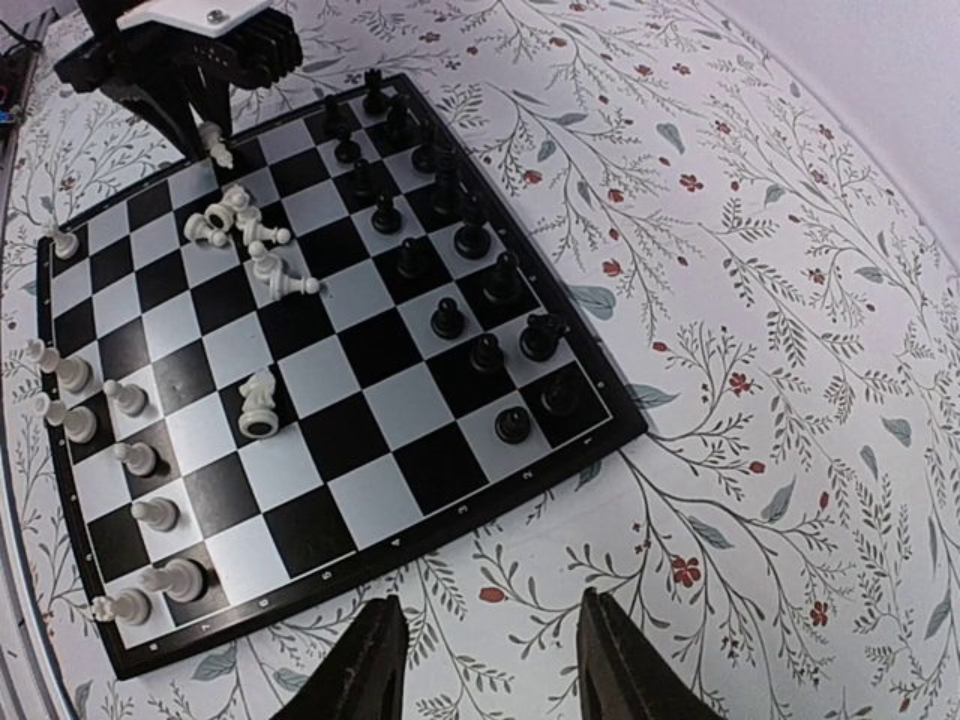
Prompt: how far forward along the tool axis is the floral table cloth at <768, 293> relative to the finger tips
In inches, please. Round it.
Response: 8 in

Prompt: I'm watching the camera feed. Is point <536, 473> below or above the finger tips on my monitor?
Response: above

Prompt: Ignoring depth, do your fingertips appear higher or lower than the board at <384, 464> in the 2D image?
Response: lower

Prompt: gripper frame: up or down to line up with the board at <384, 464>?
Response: down

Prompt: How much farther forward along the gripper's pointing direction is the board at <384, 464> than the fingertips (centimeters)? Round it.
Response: 11 cm

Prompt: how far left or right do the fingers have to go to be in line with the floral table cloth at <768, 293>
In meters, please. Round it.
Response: right 0.18 m

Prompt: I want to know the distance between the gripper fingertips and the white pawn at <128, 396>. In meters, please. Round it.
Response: 0.21 m

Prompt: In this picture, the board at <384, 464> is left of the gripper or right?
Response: left

